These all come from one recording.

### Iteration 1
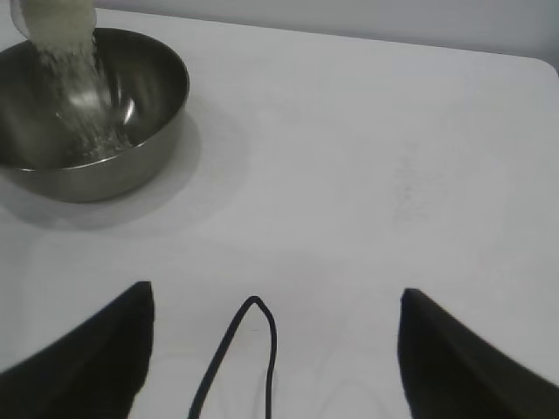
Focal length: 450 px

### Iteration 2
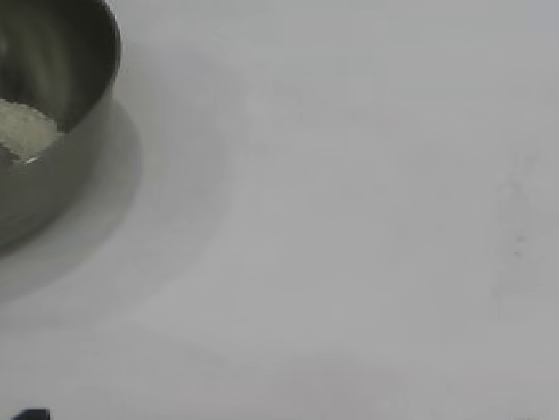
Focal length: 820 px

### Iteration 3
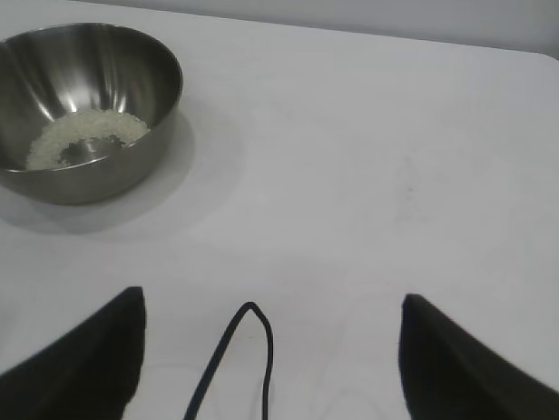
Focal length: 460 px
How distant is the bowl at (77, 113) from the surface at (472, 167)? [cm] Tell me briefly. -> Looks like 41.1 cm.
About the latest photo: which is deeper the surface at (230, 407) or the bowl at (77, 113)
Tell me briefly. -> The bowl at (77, 113).
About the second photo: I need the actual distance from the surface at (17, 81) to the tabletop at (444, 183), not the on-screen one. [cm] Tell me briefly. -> approx 26.1 cm
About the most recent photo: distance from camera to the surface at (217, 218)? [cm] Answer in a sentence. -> It's 42.4 cm away.
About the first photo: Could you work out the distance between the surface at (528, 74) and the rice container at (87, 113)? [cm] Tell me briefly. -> Just about 56.6 cm.
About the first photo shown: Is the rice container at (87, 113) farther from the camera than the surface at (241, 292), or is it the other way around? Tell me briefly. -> The rice container at (87, 113), I'd say.
